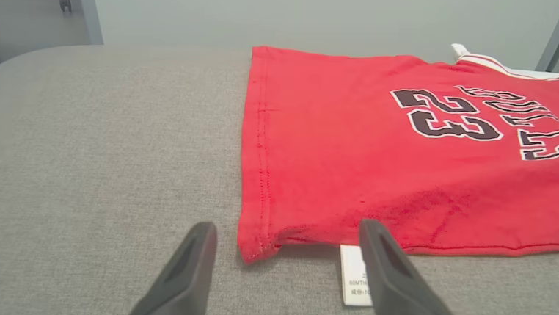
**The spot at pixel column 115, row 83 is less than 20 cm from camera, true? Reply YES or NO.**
NO

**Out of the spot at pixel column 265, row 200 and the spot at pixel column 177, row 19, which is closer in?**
The spot at pixel column 265, row 200 is nearer the lens.

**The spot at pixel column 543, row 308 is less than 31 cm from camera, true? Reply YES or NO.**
YES

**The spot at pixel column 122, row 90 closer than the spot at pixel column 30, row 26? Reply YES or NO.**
YES

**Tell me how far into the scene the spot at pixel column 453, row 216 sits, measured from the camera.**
Around 22.5 cm.

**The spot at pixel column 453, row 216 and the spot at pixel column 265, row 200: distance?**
Straight line: 12.0 cm.

